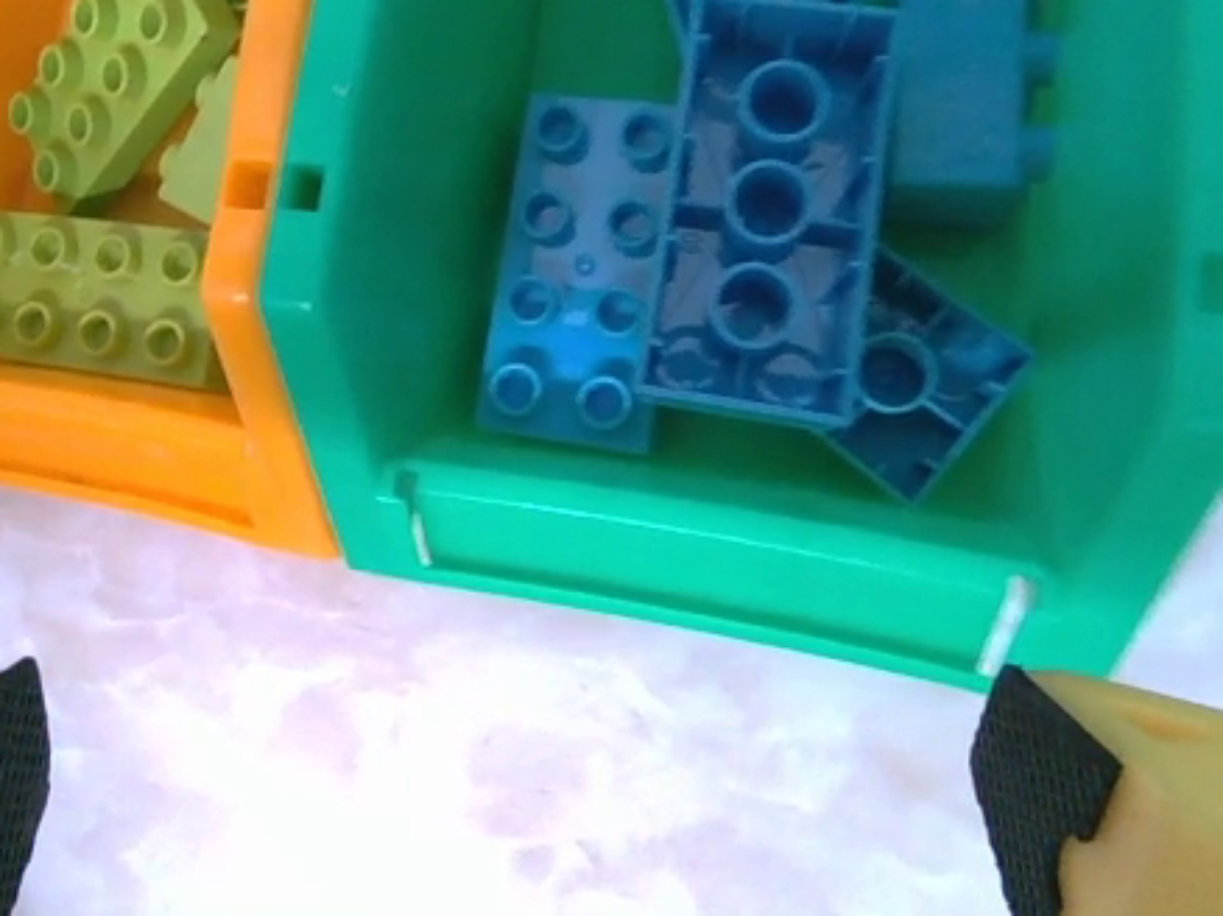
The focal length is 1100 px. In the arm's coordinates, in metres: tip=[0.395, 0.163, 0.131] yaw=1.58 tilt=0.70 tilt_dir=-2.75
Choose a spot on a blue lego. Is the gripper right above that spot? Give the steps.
Blue lego: at (769, 247)
Going straight down, the gripper lands at: (670, 633)
Gap right in the picture: about 0.020 m
Gap up in the picture: about 0.058 m
Picture right, in the arm's axes = (cos(yaw), sin(yaw)) = (cos(1.58), sin(1.58)) = (-0.009, 1.000)
Picture up, in the arm's axes = (-sin(yaw), cos(yaw)) = (-1.000, -0.009)
Move = gap right * picture right + gap up * picture up = 0.020 * (-0.009, 1.000) + 0.058 * (-1.000, -0.009) = (-0.058, 0.019) m
Goal = tip + move = (0.395, 0.163) + (-0.058, 0.019) = (0.337, 0.182) m
Distance to move = sqrt((-0.058)^2 + 0.019^2) = 0.061 m
Lined up (within 0.02 m)? 0.061 >= 0.02, so no
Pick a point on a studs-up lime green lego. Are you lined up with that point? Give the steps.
Studs-up lime green lego: at (154, 29)
Going straight down, the gripper lands at: (670, 633)
Gap right in the picture: about -0.098 m
Gap up in the picture: about 0.116 m
Picture right, in the arm's axes = (cos(yaw), sin(yaw)) = (cos(1.58), sin(1.58)) = (-0.009, 1.000)
Picture up, in the arm's axes = (-sin(yaw), cos(yaw)) = (-1.000, -0.009)
Move = gap right * picture right + gap up * picture up = -0.098 * (-0.009, 1.000) + 0.116 * (-1.000, -0.009) = (-0.115, -0.099) m
Goal = tip + move = (0.395, 0.163) + (-0.115, -0.099) = (0.280, 0.064) m
Distance to move = sqrt((-0.115)^2 + (-0.099)^2) = 0.152 m
Lined up (within 0.02 m)? 0.152 >= 0.02, so no
